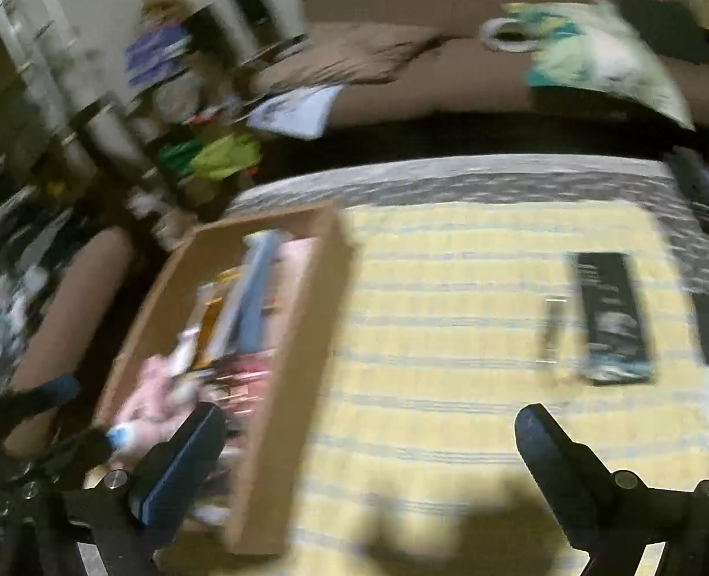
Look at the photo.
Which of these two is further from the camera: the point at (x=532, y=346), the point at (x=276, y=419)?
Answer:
The point at (x=532, y=346)
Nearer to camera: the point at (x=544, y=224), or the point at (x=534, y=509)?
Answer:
The point at (x=534, y=509)
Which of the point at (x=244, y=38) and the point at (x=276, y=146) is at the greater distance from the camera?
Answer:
The point at (x=244, y=38)
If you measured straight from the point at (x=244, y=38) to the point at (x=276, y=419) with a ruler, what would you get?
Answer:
190.9 centimeters
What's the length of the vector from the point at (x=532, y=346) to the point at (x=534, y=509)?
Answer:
15.3 centimeters
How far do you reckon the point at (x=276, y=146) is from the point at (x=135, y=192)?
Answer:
69.7 centimeters
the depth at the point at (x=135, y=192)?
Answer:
129.7 centimeters
